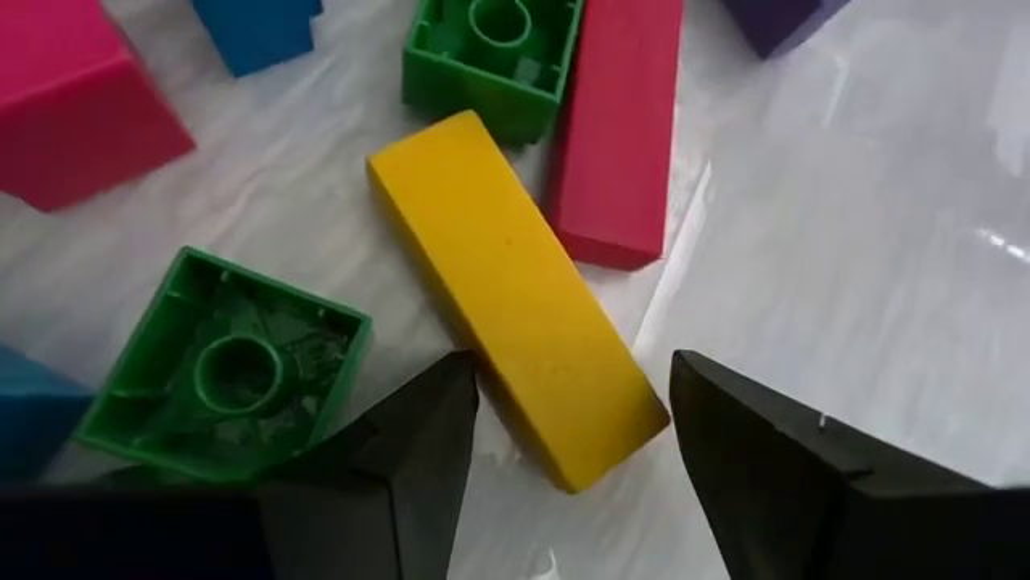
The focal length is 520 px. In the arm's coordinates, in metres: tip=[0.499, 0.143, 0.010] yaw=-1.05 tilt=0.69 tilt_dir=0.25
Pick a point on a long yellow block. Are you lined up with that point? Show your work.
Long yellow block: pixel (507, 298)
Where the gripper would land if it went straight down: (563, 380)
Offset right in the picture ≈ -0.014 m
Offset up in the picture ≈ 0.014 m
Picture right, in the arm's axes = (cos(yaw), sin(yaw)) = (cos(-1.05), sin(-1.05)) = (0.498, -0.867)
Picture up, in the arm's axes = (-sin(yaw), cos(yaw)) = (0.867, 0.498)
Move = offset right × picture right + offset up × picture up = -0.014 × (0.498, -0.867) + 0.014 × (0.867, 0.498) = (0.005, 0.019) m
Goal = tip + move = (0.499, 0.143) + (0.005, 0.019) = (0.504, 0.162) m
Length of the move = √(0.005² + 0.019²) = 0.01965 m
Lined up (within 0.02 m)? 0.01965 < 0.02, so yes
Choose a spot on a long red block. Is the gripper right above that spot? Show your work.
Long red block: pixel (620, 131)
Where the gripper would land if it went straight down: (563, 380)
Offset right in the picture ≈ 0.012 m
Offset up in the picture ≈ 0.054 m
Picture right, in the arm's axes = (cos(yaw), sin(yaw)) = (cos(-1.05), sin(-1.05)) = (0.498, -0.867)
Picture up, in the arm's axes = (-sin(yaw), cos(yaw)) = (0.867, 0.498)
Move = offset right × picture right + offset up × picture up = 0.012 × (0.498, -0.867) + 0.054 × (0.867, 0.498) = (0.053, 0.016) m
Goal = tip + move = (0.499, 0.143) + (0.053, 0.016) = (0.552, 0.159) m
Length of the move = √(0.053² + 0.016²) = 0.055 m
Lined up (within 0.02 m)? 0.055 ≥ 0.02, so no
